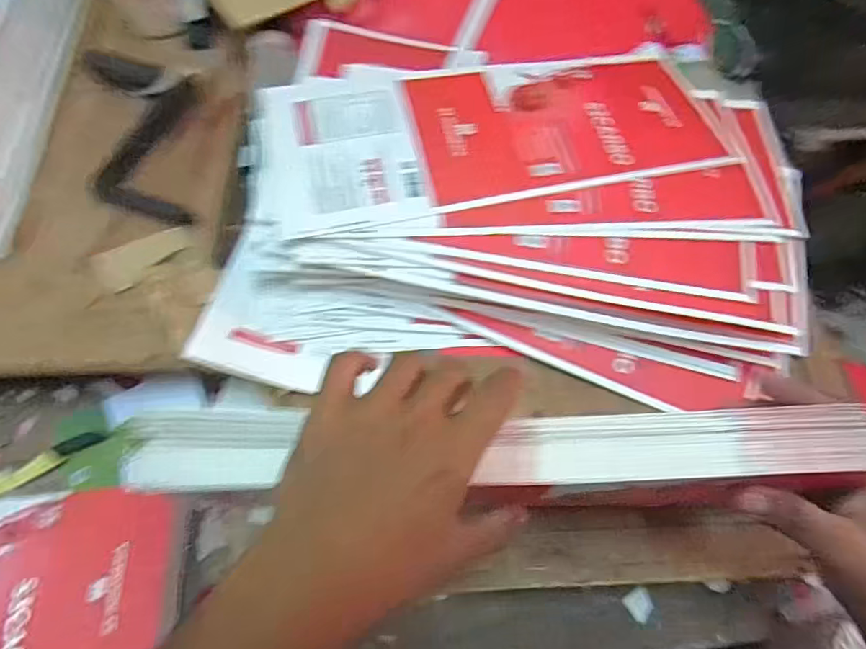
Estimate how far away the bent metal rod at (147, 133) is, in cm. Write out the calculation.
Endpoints: (141, 61), (141, 217)
Physical size ≈ 14.8 cm
Size in the image = 217 − 61 = 156 px
Focal length ≈ 540 px
Depth = focal length × physical size ÷ size in the image = 540 × 14.8 ÷ 156 = 51.2 cm
